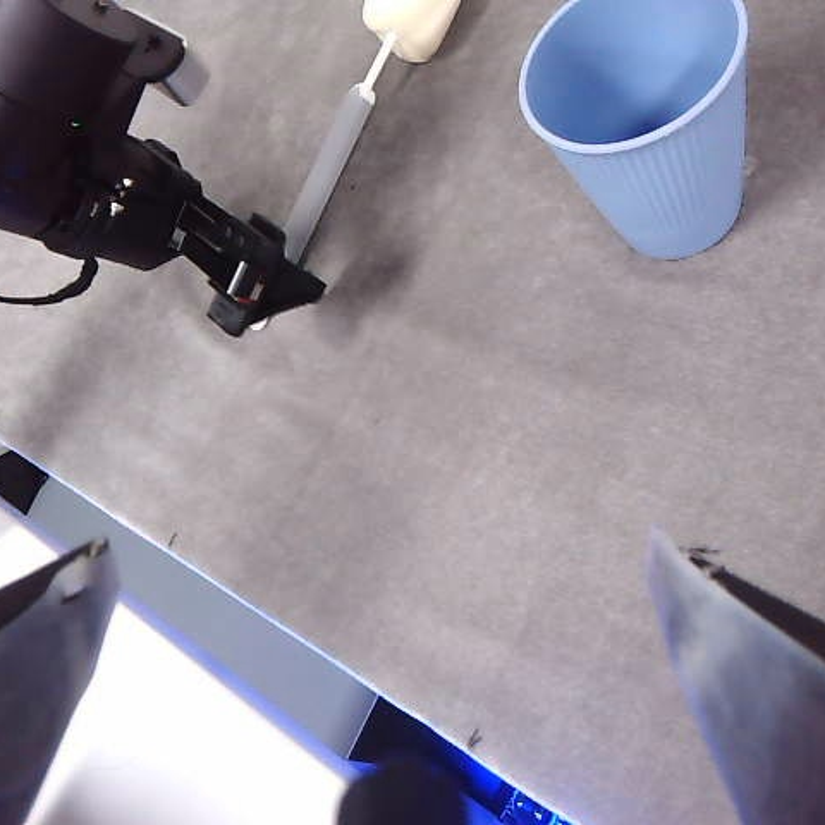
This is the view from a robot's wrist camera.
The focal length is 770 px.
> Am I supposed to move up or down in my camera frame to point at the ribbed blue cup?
Up.
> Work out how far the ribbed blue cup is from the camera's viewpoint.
13.6in.
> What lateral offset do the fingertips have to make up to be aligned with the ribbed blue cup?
4.3in to the right.
